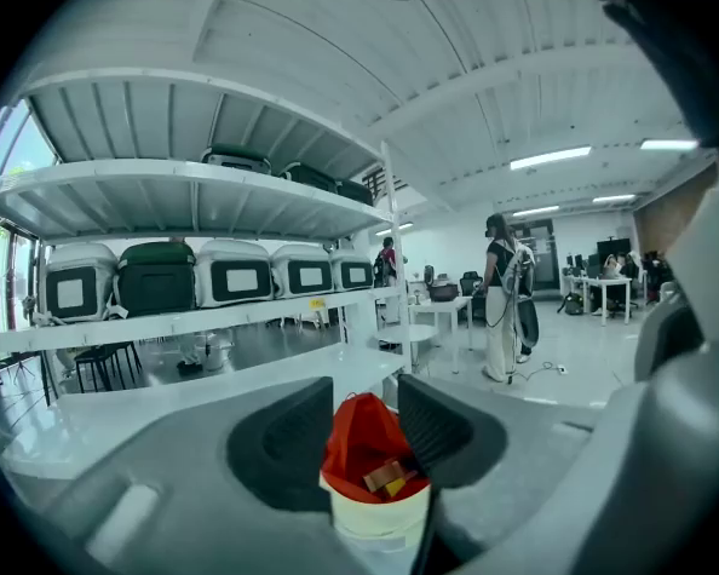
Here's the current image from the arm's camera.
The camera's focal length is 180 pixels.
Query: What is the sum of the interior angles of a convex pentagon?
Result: 540 degrees.
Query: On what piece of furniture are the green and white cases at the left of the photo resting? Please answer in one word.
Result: Shelf.
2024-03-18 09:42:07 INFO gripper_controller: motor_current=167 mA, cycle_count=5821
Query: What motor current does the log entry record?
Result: The log entry records a motor current of 167 mA.
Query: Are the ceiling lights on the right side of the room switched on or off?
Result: The ceiling lights are switched on.
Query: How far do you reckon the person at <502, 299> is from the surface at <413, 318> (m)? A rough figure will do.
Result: Roughly 1.1 m in a straight line.
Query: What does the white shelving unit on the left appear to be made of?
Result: The shelving unit appears to be made of painted metal.
